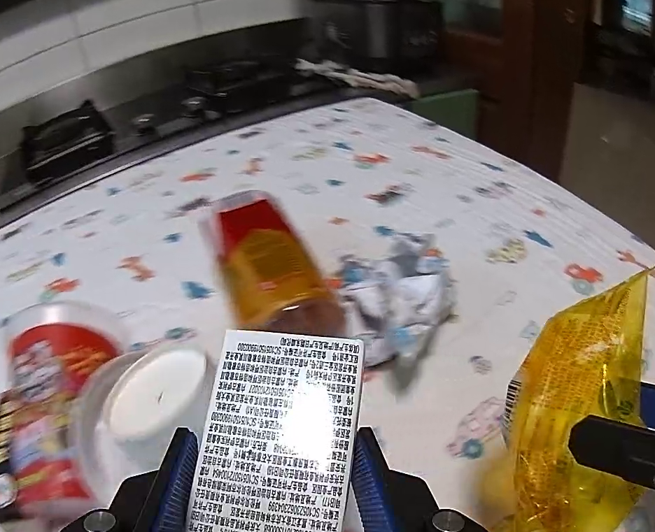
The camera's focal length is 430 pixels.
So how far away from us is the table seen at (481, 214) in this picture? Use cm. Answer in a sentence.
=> Seen from the camera, the table seen at (481, 214) lies at a depth of 42.0 centimetres.
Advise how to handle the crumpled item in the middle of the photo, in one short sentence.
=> Pinch it gently, since it looks light and easily squashed.
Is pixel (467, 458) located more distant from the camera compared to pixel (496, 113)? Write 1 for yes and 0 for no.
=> 0
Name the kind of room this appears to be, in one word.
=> Kitchen
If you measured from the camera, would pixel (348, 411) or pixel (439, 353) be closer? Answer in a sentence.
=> From the camera's viewpoint, the closer of pixel (348, 411) and pixel (439, 353) is pixel (348, 411).
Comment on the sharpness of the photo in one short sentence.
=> The photo is somewhat blurry, especially around the red and amber container.
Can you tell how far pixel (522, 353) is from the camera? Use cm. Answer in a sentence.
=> The range from the camera to pixel (522, 353) is 28.1 centimetres.
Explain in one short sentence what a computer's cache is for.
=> A cache keeps frequently used data close at hand so it can be accessed faster.
